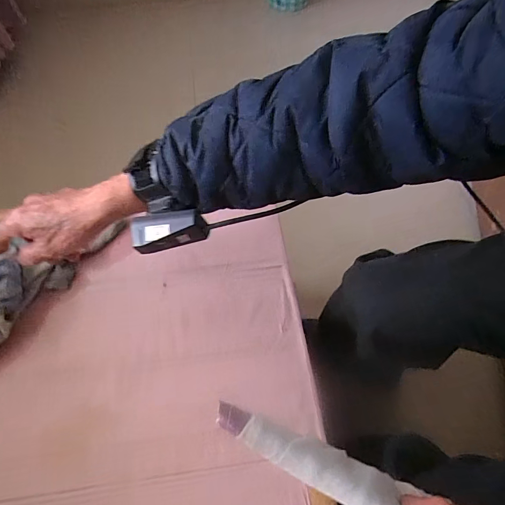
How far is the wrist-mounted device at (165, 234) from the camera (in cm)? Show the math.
Edge pixels: (131, 239), (205, 220)
Real size ~ 7.1 cm
Apparent size = sqrt((205 - 131)**2 + (239 - 220)**2) = 76 px
Focal length ~ 360 px
Distance = focal length * real size / apparent size = 360 * 7.1 / 76 = 33.6 cm
